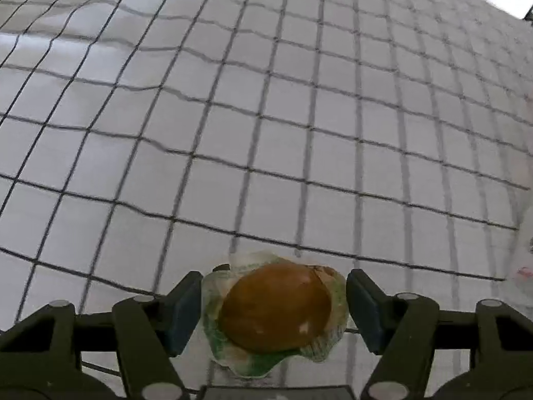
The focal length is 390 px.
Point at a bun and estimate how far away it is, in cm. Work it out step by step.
Location: (278, 307)
Edges: (229, 338), (322, 282)
Size in pixels = sqrt((322 - 229)^2 + (338 - 282)^2) = 109 px
Actual size: about 4.0 cm
Depth = focal length * actual size / size in pixels = 390 * 4.0 / 109 = 14.3 cm
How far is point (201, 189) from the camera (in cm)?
24.2
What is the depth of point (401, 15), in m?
0.411
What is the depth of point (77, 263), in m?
0.200
